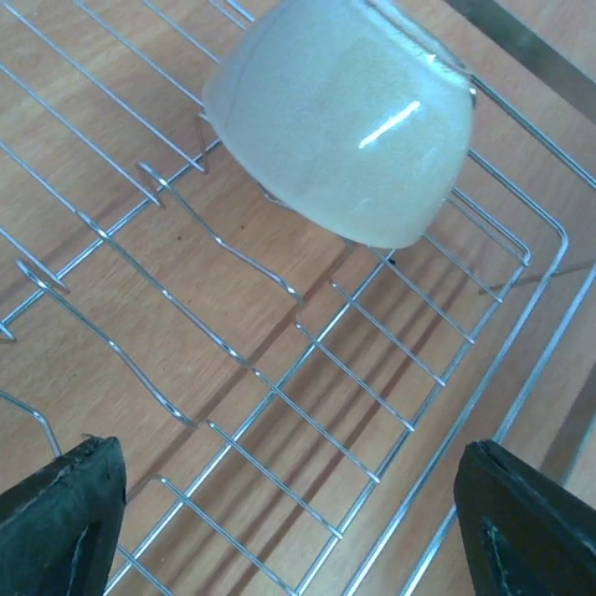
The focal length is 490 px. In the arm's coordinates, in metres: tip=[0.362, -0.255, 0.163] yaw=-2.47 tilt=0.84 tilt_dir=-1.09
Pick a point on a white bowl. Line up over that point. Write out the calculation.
White bowl: at (338, 102)
Going straight down, the gripper lands at: (224, 474)
Error right in the picture ≈ 0.020 m
Error up in the picture ≈ 0.115 m
Picture right, in the arm's axes = (cos(yaw), sin(yaw)) = (cos(-2.47), sin(-2.47)) = (-0.783, -0.622)
Picture up, in the arm's axes = (-sin(yaw), cos(yaw)) = (0.622, -0.783)
Move = error right × picture right + error up × picture up = 0.020 × (-0.783, -0.622) + 0.115 × (0.622, -0.783) = (0.056, -0.102) m
New position = tip + move = (0.362, -0.255) + (0.056, -0.102) = (0.418, -0.357) m
Distance to move = √(0.056² + (-0.102)²) = 0.116 m
Lined up before moving (within 0.02 m)? 0.116 ≥ 0.02, so no
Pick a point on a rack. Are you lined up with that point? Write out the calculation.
Rack: at (498, 297)
Going straight down, the gripper lands at: (224, 474)
Error right in the picture ≈ 0.158 m
Error up in the picture ≈ 0.104 m
Picture right, in the arm's axes = (cos(yaw), sin(yaw)) = (cos(-2.47), sin(-2.47)) = (-0.783, -0.622)
Picture up, in the arm's axes = (-sin(yaw), cos(yaw)) = (0.622, -0.783)
Move = error right × picture right + error up × picture up = 0.158 × (-0.783, -0.622) + 0.104 × (0.622, -0.783) = (-0.059, -0.180) m
New position = tip + move = (0.362, -0.255) + (-0.059, -0.180) = (0.303, -0.435) m
Distance to move = √((-0.059)² + (-0.180)²) = 0.189 m
Lined up (within 0.02 m)? 0.189 ≥ 0.02, so no
